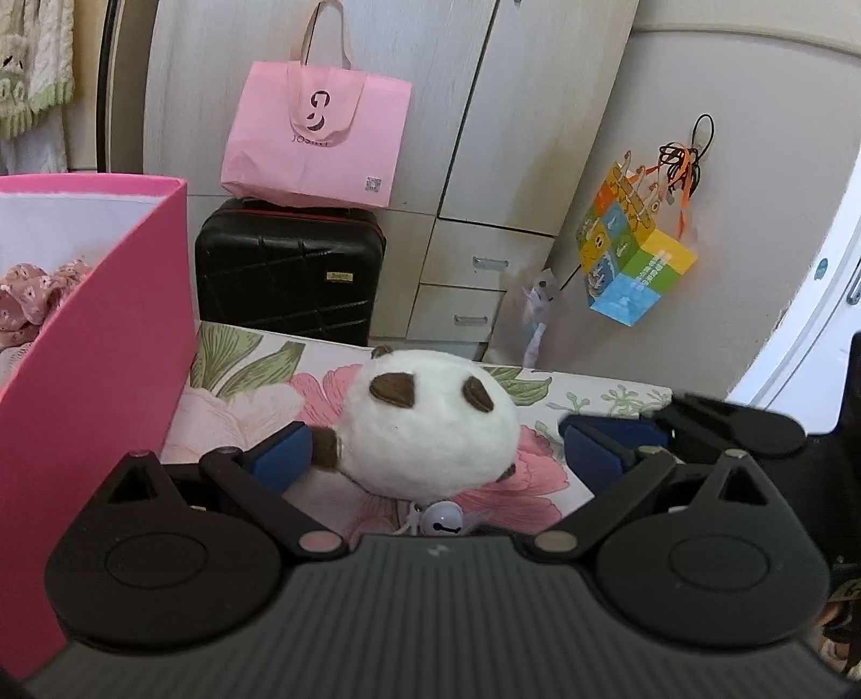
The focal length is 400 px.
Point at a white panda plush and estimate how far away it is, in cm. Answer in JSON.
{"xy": [429, 428], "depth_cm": 15.2}
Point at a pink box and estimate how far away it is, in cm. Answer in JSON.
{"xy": [94, 391], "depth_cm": 9.5}
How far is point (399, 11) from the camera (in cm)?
59.0
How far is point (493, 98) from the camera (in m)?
0.750
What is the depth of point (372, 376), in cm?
16.7
